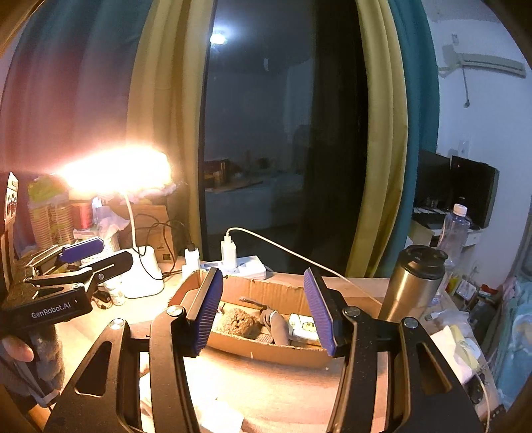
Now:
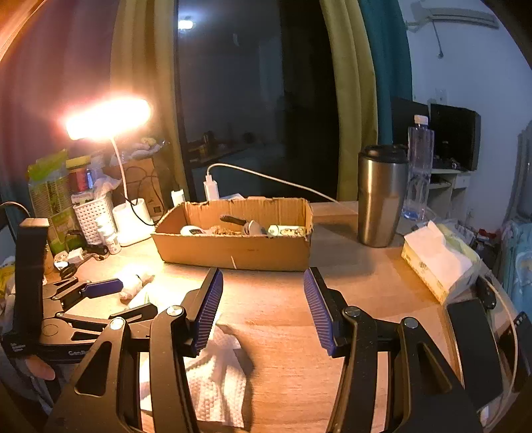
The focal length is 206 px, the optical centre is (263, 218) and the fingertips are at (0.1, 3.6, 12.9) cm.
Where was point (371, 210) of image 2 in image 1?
[395, 313]
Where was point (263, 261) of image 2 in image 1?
[282, 360]
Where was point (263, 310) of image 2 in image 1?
[279, 407]
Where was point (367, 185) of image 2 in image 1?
[397, 291]
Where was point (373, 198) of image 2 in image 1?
[400, 305]
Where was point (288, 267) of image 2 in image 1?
[306, 364]
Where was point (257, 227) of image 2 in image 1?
[279, 322]
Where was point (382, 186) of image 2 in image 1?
[412, 298]
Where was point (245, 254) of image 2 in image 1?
[265, 353]
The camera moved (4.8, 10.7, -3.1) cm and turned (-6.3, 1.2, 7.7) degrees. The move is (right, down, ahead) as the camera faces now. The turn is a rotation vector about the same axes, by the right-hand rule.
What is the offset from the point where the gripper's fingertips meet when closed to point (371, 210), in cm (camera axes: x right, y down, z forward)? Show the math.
In image 1: (395, 313)
Lens distortion: too large to triangulate
Depth ≈ 30.0 cm
Right of the camera ≈ 17.6 cm
Down from the camera ≈ -1.3 cm
Offset = (right, down, depth) − fingertips = (17.6, -1.3, 30.0) − (0.1, 3.6, 12.9) = (17.5, -4.9, 17.1) cm
Between the fingers? no
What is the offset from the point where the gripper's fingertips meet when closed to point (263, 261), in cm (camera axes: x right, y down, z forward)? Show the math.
In image 1: (282, 360)
Lens distortion: too large to triangulate
Depth ≈ 29.5 cm
Right of the camera = (x − centre x) × depth / focal length = (263 − 263) × 29.5 / 206 = 0.0 cm
Down from the camera = (y − centre y) × depth / focal length = (261 − 218) × 29.5 / 206 = 6.2 cm
Offset = (right, down, depth) − fingertips = (0.0, 6.2, 29.5) − (0.1, 3.6, 12.9) = (-0.1, 2.6, 16.6) cm
Between the fingers? no
